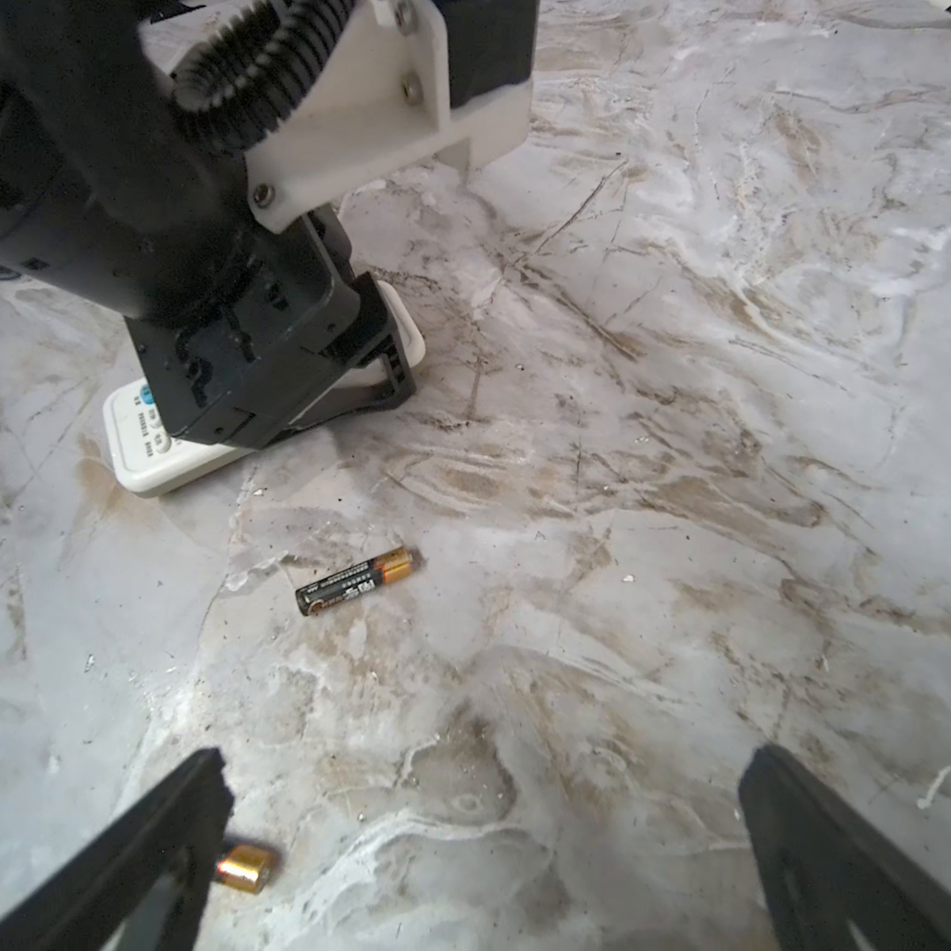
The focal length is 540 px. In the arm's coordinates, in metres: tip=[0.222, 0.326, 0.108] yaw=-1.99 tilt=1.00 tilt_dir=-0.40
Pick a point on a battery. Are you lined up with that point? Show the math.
Battery: pixel (391, 566)
Where the gripper would land if it went straight down: (493, 790)
Offset right in the picture ~ -0.036 m
Offset up in the picture ~ 0.069 m
Picture right, in the arm's axes = (cos(yaw), sin(yaw)) = (cos(-1.99), sin(-1.99)) = (-0.407, -0.913)
Picture up, in the arm's axes = (-sin(yaw), cos(yaw)) = (0.913, -0.407)
Move = offset right * picture right + offset up * picture up = -0.036 * (-0.407, -0.913) + 0.069 * (0.913, -0.407) = (0.078, 0.005) m
Goal = tip + move = (0.222, 0.326) + (0.078, 0.005) = (0.300, 0.331) m
Distance to move = sqrt(0.078**2 + 0.005**2) = 0.078 m
Lined up (within 0.02 m)? 0.078 >= 0.02, so no
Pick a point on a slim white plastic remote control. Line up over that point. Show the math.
Slim white plastic remote control: pixel (159, 464)
Where the gripper would land if it went straight down: (493, 790)
Offset right in the picture ~ -0.129 m
Offset up in the picture ~ 0.106 m
Picture right, in the arm's axes = (cos(yaw), sin(yaw)) = (cos(-1.99), sin(-1.99)) = (-0.407, -0.913)
Picture up, in the arm's axes = (-sin(yaw), cos(yaw)) = (0.913, -0.407)
Move = offset right * picture right + offset up * picture up = -0.129 * (-0.407, -0.913) + 0.106 * (0.913, -0.407) = (0.149, 0.075) m
Goal = tip + move = (0.222, 0.326) + (0.149, 0.075) = (0.371, 0.401) m
Distance to move = sqrt(0.149**2 + 0.075**2) = 0.167 m
Lined up before the move (within 0.02 m)? 0.167 >= 0.02, so no
